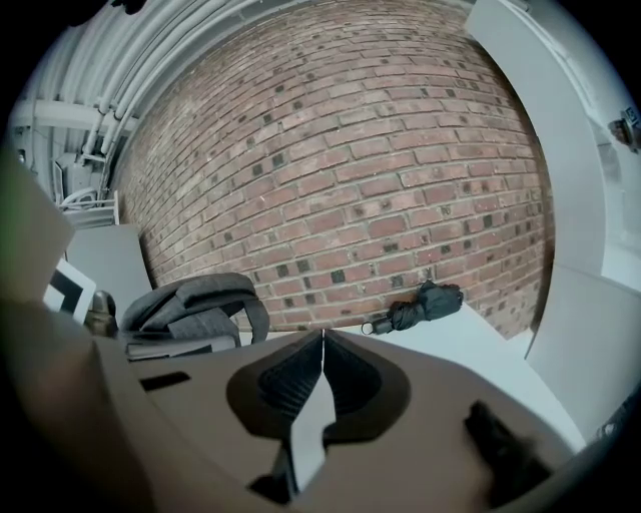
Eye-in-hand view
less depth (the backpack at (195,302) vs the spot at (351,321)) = the backpack at (195,302)
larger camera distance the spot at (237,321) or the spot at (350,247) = the spot at (237,321)
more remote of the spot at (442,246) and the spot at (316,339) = the spot at (442,246)
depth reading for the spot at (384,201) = 40.2 cm
